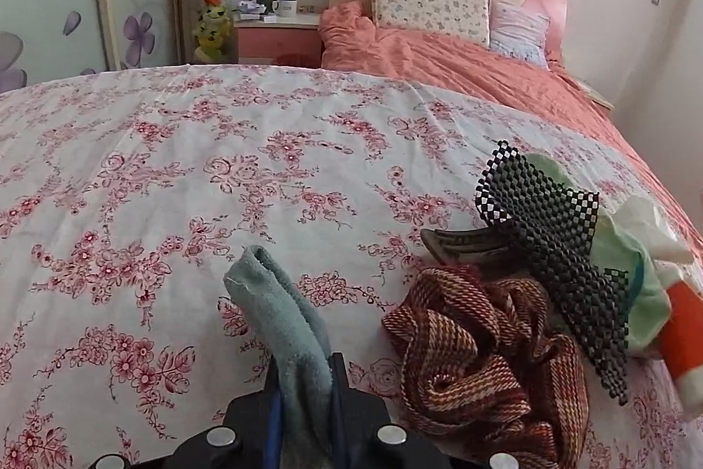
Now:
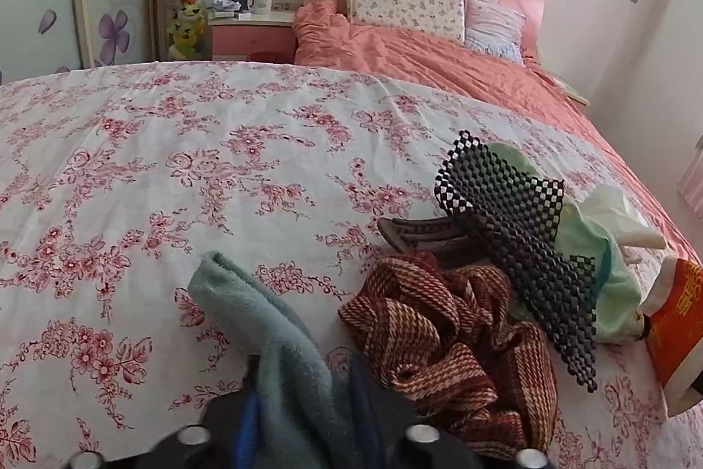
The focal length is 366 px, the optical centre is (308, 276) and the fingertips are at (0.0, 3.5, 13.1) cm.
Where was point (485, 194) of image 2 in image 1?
[524, 205]
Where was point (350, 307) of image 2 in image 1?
[392, 317]
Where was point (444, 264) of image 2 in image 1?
[485, 277]
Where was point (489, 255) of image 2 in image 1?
[528, 267]
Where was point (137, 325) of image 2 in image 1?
[178, 334]
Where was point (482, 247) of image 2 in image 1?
[522, 259]
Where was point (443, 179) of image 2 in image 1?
[483, 189]
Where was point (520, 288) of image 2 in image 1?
[557, 301]
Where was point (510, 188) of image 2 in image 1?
[547, 199]
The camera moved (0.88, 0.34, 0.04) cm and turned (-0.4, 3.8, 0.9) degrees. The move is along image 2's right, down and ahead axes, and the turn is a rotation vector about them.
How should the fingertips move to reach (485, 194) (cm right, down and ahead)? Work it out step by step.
In image 1: (524, 205)
Lens distortion: too large to triangulate
Depth ≈ 18.2 cm
Right of the camera ≈ 9.8 cm
Down from the camera ≈ -4.6 cm
Offset = (right, down, depth) - fingertips = (9.8, -4.6, 18.2) - (0.0, 3.5, 13.1) = (9.8, -8.1, 5.1) cm
If I closed now, would that point be between the fingertips? no
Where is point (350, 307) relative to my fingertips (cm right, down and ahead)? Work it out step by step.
In image 1: (392, 317)
Lens distortion: too large to triangulate
Depth ≈ 14.6 cm
Right of the camera = (x - centre x) · depth / focal length = (350 - 308) · 14.6 / 366 = 1.7 cm
Down from the camera = (y - centre y) · depth / focal length = (307 - 276) · 14.6 / 366 = 1.2 cm
Offset = (right, down, depth) - fingertips = (1.7, 1.2, 14.6) - (0.0, 3.5, 13.1) = (1.7, -2.3, 1.5) cm
If I closed now, would that point be between the fingertips? no
